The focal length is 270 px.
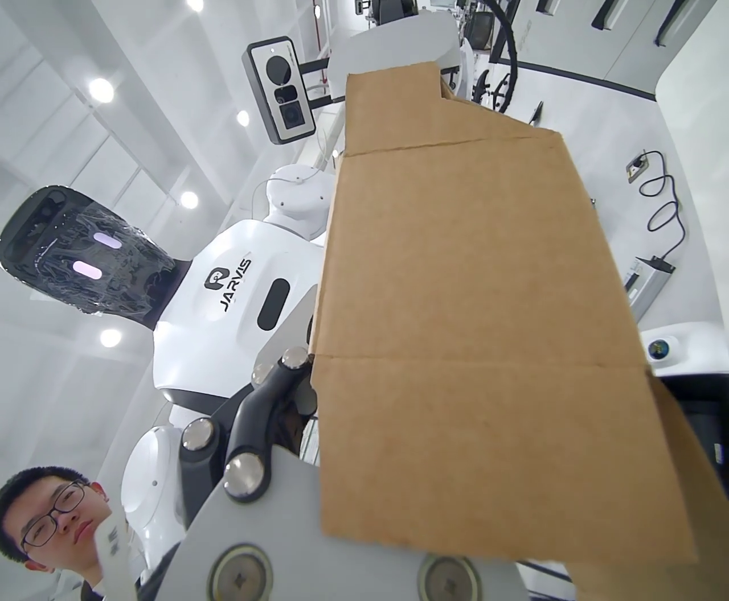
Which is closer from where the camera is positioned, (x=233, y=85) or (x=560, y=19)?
(x=560, y=19)

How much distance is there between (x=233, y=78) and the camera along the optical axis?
4.220 meters

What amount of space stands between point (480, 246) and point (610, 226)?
71.91 inches

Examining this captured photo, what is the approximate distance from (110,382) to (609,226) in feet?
19.068

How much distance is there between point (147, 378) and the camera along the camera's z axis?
4321 millimetres

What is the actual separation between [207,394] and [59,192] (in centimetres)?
36.0

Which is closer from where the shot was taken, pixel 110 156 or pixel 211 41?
pixel 110 156

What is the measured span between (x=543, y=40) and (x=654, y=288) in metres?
0.978

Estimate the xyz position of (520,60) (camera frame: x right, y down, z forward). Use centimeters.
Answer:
(42.1, -60.6, 65.9)

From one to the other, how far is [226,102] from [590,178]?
16.555 feet

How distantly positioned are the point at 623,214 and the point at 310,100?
1.724m

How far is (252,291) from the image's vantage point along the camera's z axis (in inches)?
13.04

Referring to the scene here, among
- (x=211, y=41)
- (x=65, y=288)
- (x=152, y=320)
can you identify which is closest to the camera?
(x=65, y=288)

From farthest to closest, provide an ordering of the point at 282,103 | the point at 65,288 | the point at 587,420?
the point at 65,288 > the point at 282,103 > the point at 587,420

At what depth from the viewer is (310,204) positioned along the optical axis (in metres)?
0.475

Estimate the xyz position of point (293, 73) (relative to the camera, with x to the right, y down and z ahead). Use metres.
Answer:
(-0.047, -0.164, 0.195)

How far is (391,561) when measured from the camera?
47 mm

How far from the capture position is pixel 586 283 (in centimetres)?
5.6

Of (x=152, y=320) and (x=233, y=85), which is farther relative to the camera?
(x=233, y=85)

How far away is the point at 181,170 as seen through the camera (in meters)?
4.053

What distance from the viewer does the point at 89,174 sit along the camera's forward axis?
317.5 centimetres

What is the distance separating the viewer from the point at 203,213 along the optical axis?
4401mm

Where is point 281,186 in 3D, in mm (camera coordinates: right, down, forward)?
(-134, -190, 481)
